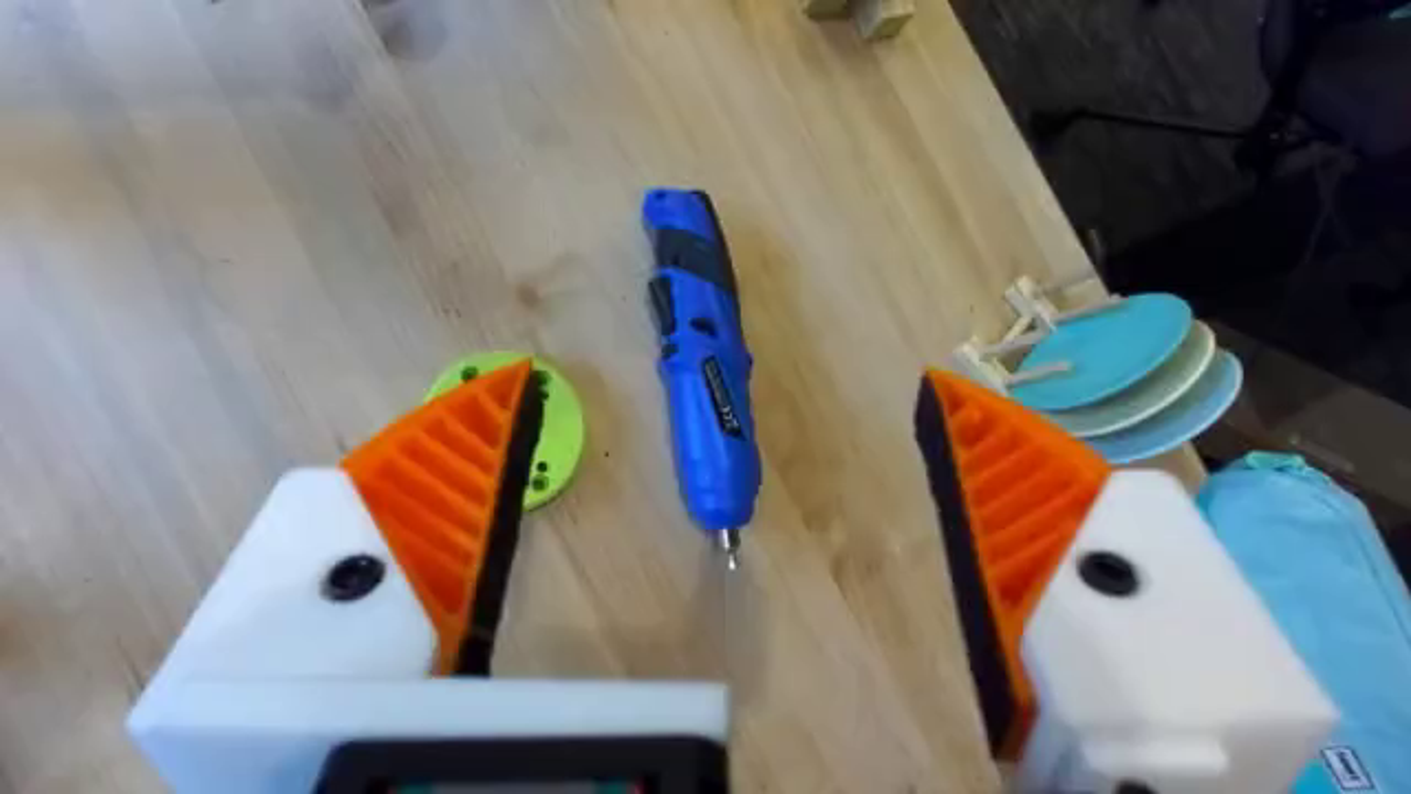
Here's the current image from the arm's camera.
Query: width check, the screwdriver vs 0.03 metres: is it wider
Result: yes
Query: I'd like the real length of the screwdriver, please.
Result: approximately 0.227 metres
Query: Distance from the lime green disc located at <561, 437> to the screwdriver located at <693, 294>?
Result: approximately 0.111 metres
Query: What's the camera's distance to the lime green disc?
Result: approximately 0.445 metres
